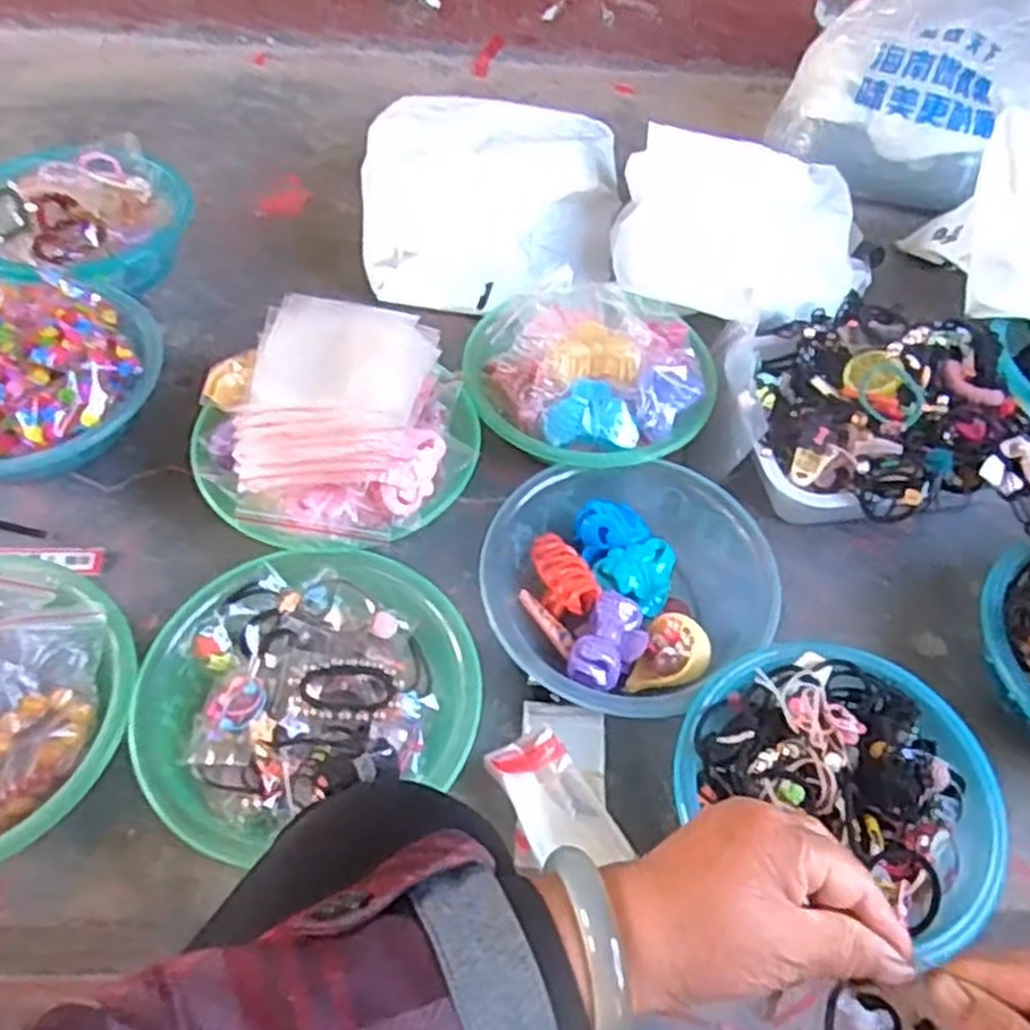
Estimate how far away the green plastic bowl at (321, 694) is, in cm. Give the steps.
Endpoints: (129, 709), (482, 709)
Actual size: about 26.5 cm
Size in pixels = 482 - 129 = 353 px
Focal length: about 860 px
Distance from the camera = focal length * actual size / size in pixels = 860 * 26.5 / 353 = 64.6 cm
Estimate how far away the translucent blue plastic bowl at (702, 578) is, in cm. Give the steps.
Endpoints: (478, 586), (782, 586)
Actual size: about 25.8 cm
Size in pixels = 782 - 478 = 304 px
Distance from the camera = focal length * actual size / size in pixels = 860 * 25.8 / 304 = 73.0 cm
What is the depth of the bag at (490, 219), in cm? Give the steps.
Endpoints: (361, 202), (621, 202)
Actual size: about 30.0 cm
Size in pixels = 621 - 361 = 260 px
Distance from the camera = focal length * actual size / size in pixels = 860 * 30.0 / 260 = 99.2 cm
